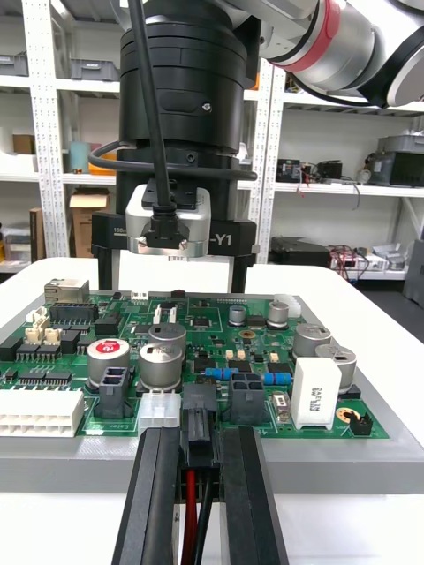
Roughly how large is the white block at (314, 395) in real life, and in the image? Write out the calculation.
Physical size ≈ 2.8 cm
Edges: (310, 427), (320, 357)
Size in pixels = √((320 - 310)² + (427 - 357)²) = 71 px
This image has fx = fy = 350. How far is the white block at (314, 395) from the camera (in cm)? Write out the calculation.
Distance = focal length · physical size / size in pixels = 350 · 2.8 / 71 = 13.8 cm
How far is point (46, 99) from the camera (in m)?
2.195
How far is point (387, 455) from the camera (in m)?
0.126
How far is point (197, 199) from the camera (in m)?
0.195
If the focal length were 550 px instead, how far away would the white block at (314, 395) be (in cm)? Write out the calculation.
Distance = focal length · physical size / size in pixels = 550 · 2.8 / 71 = 21.7 cm
